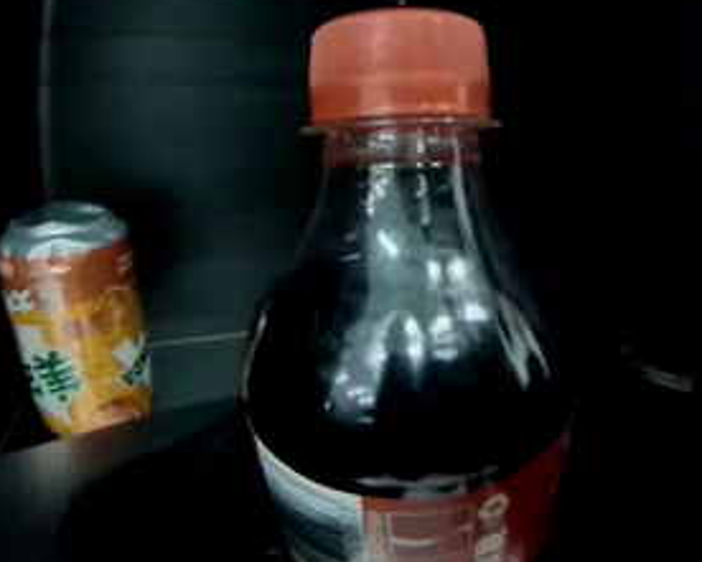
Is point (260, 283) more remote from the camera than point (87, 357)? yes
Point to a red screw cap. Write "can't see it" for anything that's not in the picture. (400, 72)
